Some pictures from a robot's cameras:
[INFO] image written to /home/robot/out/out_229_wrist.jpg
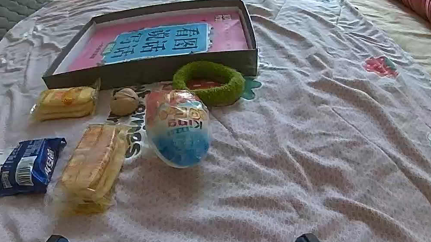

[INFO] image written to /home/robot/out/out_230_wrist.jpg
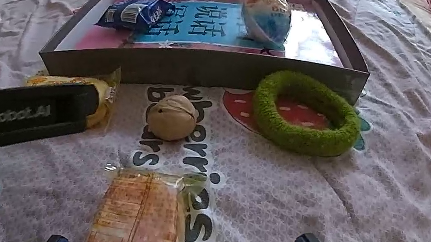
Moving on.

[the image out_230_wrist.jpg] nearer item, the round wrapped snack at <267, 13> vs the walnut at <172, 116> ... The walnut
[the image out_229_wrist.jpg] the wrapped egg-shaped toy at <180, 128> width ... 0.050 meters
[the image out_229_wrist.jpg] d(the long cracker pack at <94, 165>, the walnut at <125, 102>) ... 0.111 meters
